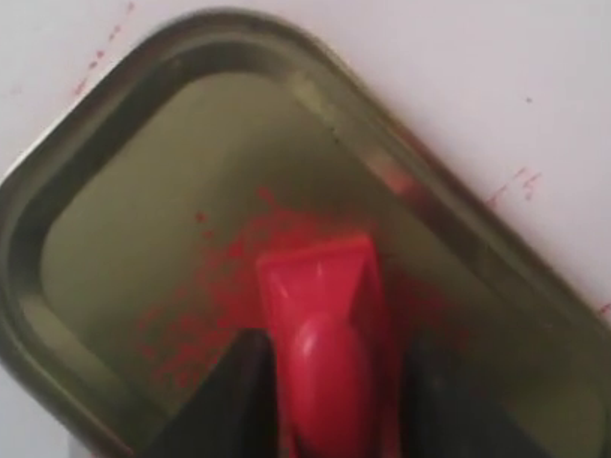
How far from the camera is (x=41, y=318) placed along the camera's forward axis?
141mm

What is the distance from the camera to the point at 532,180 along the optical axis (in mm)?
140

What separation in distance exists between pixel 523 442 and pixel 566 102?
7.8cm

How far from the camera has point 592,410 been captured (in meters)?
0.140

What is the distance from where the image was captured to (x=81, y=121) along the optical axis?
13.7cm

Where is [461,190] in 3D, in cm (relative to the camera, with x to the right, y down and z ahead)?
(2.9, -0.7, 13.8)

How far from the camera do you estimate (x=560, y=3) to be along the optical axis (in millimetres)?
139

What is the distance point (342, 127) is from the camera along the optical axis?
0.139m

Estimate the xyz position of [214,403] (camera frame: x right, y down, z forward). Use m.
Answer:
(-0.012, 0.022, 0.096)

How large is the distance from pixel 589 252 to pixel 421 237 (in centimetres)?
3.3

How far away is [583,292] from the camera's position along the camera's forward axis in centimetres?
14.1

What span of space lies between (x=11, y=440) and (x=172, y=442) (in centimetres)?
7.4

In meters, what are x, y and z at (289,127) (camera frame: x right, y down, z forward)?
(-0.003, -0.019, 0.139)

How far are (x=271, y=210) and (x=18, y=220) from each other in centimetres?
4.6

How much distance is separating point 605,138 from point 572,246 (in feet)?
0.071

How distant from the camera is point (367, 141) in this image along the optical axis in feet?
0.456

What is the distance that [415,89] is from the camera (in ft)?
0.458

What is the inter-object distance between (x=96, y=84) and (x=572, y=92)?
0.089 meters
